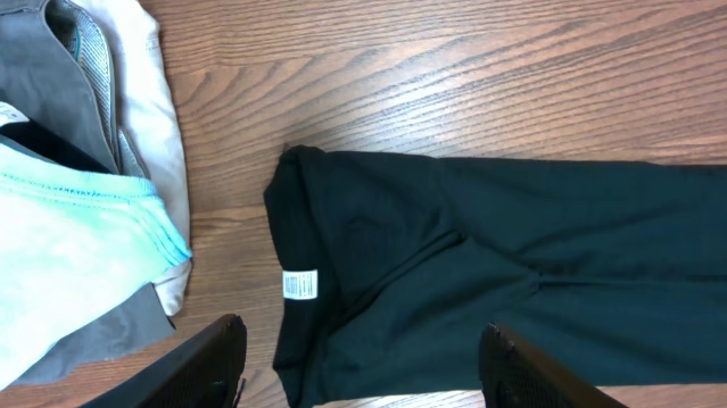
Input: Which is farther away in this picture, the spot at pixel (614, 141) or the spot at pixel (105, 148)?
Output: spot at pixel (614, 141)
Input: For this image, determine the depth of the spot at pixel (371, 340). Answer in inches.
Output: 13.6
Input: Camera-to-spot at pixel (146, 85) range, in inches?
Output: 11.6
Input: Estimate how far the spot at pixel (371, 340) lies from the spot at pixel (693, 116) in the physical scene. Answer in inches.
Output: 14.5
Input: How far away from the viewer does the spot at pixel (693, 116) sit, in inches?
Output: 13.5
